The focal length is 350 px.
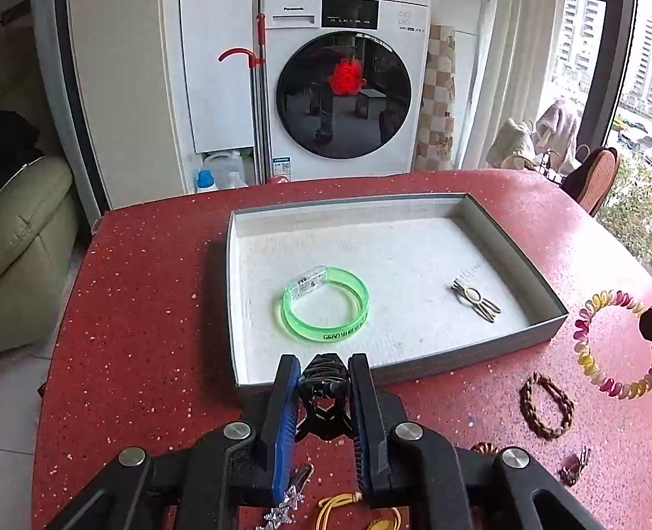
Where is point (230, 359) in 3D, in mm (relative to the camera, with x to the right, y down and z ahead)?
(-78, 76, 267)

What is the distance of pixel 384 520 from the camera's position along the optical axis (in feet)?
0.55

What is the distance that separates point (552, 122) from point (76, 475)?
1.14 metres

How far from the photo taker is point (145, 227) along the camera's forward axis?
0.40m

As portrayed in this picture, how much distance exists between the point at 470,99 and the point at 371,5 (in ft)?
2.23

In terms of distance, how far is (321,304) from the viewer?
309 mm

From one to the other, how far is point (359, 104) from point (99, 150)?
35.08 inches

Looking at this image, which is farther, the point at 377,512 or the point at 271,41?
the point at 271,41

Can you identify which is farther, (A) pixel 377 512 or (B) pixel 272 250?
(B) pixel 272 250

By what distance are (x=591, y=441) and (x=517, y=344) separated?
0.381 ft

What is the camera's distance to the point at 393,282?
33.3 cm

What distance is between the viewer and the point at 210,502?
0.164 feet

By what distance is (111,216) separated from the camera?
423 mm

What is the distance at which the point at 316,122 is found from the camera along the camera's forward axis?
3.890 feet

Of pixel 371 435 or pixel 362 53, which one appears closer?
pixel 371 435

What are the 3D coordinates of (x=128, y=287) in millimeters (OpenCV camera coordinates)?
(-210, 22, 325)

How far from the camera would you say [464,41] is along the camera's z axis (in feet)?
3.93

